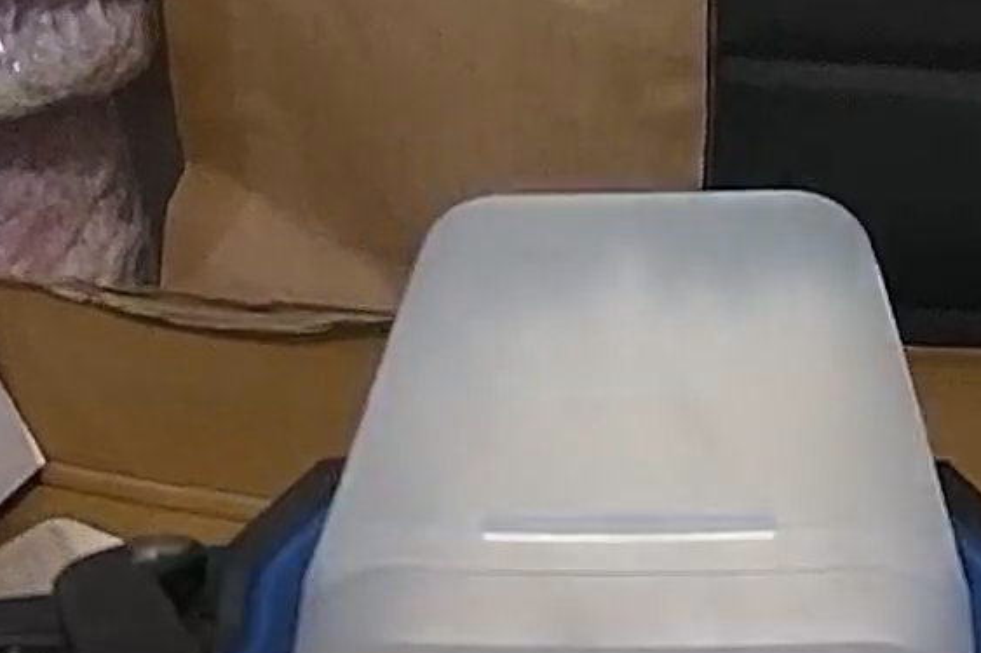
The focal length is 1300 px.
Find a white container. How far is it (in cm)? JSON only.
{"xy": [638, 578], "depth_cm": 9.0}
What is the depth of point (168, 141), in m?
0.507
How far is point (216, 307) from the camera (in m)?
0.340
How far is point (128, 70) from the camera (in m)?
0.447
